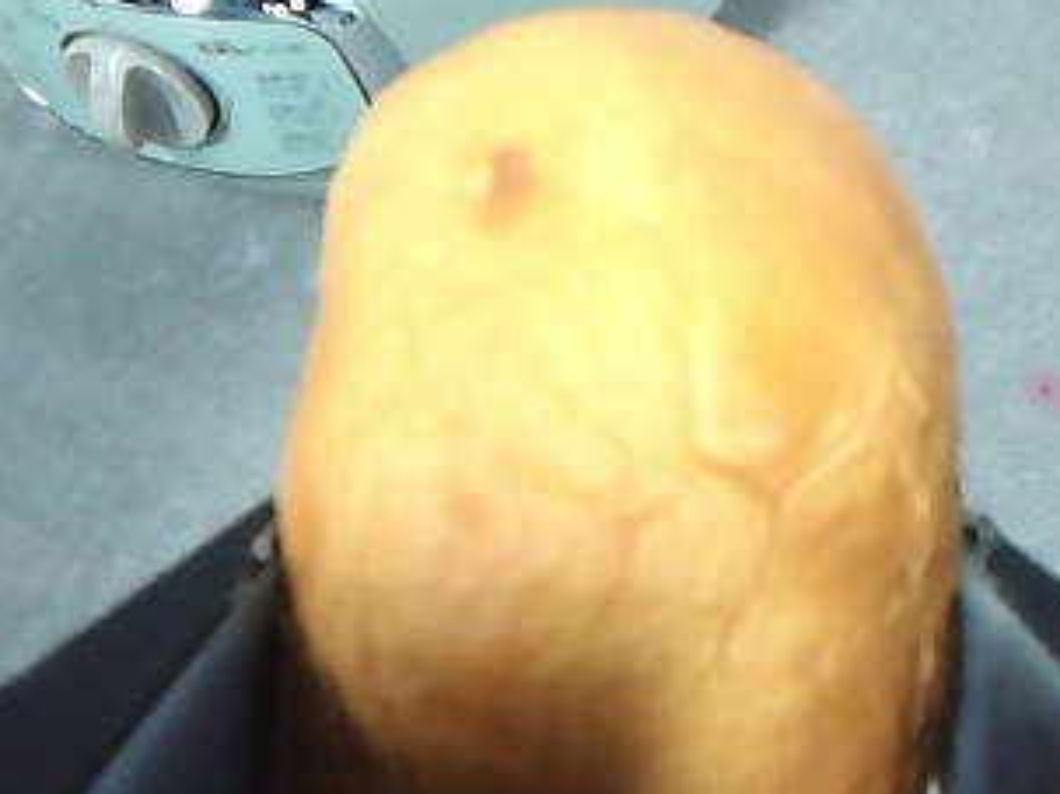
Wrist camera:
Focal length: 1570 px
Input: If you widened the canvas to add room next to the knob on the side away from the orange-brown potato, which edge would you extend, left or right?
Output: left
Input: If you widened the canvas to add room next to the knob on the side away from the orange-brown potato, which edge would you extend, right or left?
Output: left
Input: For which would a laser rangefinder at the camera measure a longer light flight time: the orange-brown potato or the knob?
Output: the knob
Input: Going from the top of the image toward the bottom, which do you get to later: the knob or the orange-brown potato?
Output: the orange-brown potato
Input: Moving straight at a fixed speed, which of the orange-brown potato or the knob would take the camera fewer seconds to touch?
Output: the orange-brown potato
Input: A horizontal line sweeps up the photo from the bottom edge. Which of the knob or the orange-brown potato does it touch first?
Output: the orange-brown potato
